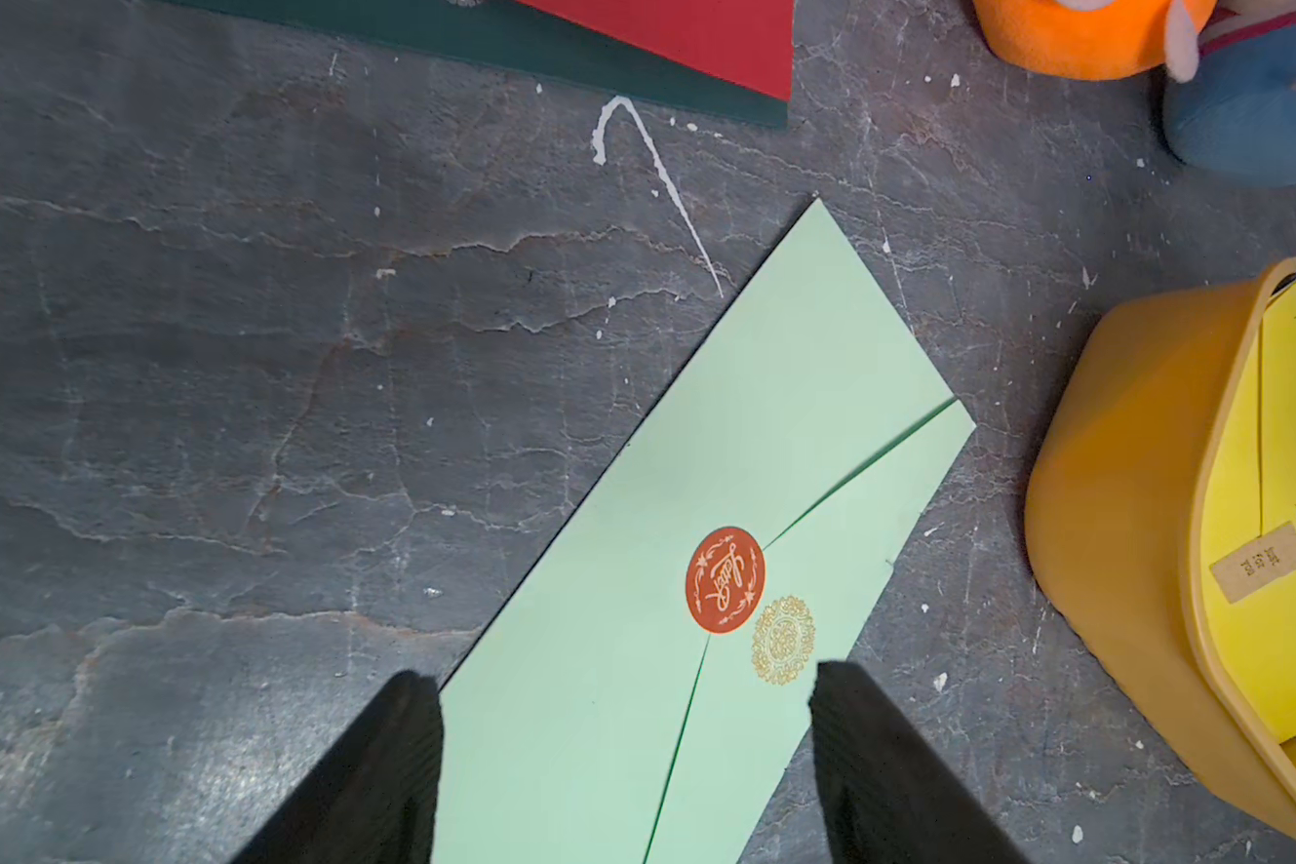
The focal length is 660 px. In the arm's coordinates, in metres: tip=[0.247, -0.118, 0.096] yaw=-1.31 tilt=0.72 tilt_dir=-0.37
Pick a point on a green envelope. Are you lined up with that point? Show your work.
Green envelope: at (624, 734)
Where the gripper would land if it went straight down: (475, 578)
Gap right in the picture ≈ 0.044 m
Gap up in the picture ≈ -0.046 m
Picture right, in the arm's axes = (cos(yaw), sin(yaw)) = (cos(-1.31), sin(-1.31)) = (0.258, -0.966)
Picture up, in the arm's axes = (-sin(yaw), cos(yaw)) = (0.966, 0.258)
Move = gap right * picture right + gap up * picture up = 0.044 * (0.258, -0.966) + (-0.046) * (0.966, 0.258) = (-0.033, -0.054) m
New position = tip + move = (0.247, -0.118) + (-0.033, -0.054) = (0.214, -0.172) m
Length of the move = sqrt((-0.033)^2 + (-0.054)^2) = 0.063 m
Lined up (within 0.02 m)? 0.063 >= 0.02, so no
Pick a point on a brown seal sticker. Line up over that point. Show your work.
Brown seal sticker: at (728, 559)
Where the gripper would land if it went straight down: (475, 578)
Gap right in the picture ≈ 0.080 m
Gap up in the picture ≈ -0.004 m
Picture right, in the arm's axes = (cos(yaw), sin(yaw)) = (cos(-1.31), sin(-1.31)) = (0.258, -0.966)
Picture up, in the arm's axes = (-sin(yaw), cos(yaw)) = (0.966, 0.258)
Move = gap right * picture right + gap up * picture up = 0.080 * (0.258, -0.966) + (-0.004) * (0.966, 0.258) = (0.017, -0.078) m
New position = tip + move = (0.247, -0.118) + (0.017, -0.078) = (0.264, -0.196) m
Length of the move = sqrt(0.017^2 + (-0.078)^2) = 0.080 m
Already lined up (within 0.02 m)? 0.080 >= 0.02, so no
